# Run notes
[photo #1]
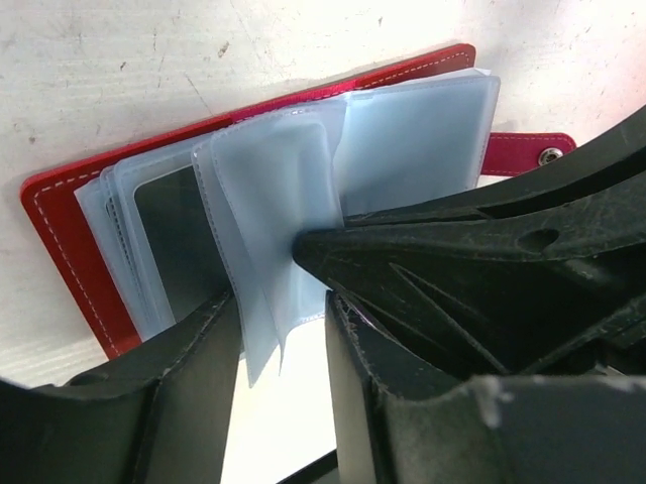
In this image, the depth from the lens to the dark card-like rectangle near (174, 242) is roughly 5.0in.
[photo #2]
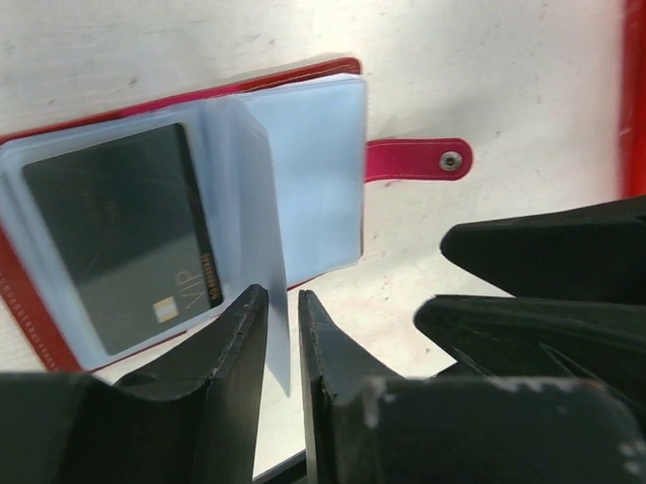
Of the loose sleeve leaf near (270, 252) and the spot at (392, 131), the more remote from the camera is the spot at (392, 131).
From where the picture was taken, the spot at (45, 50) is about 5.0in away.
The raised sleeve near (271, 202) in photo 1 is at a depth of 5.5in.
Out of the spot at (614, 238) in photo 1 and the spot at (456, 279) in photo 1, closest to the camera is the spot at (614, 238) in photo 1.
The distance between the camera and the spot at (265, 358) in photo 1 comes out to 7.0in.
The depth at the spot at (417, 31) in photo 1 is 6.0in.
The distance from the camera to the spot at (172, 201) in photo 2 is 6.3in.
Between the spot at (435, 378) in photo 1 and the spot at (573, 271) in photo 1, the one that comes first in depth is the spot at (435, 378) in photo 1.
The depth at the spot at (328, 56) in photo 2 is 7.2in.
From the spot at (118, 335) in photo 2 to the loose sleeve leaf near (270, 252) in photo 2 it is 2.9in.
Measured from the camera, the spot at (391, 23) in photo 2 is 7.7in away.
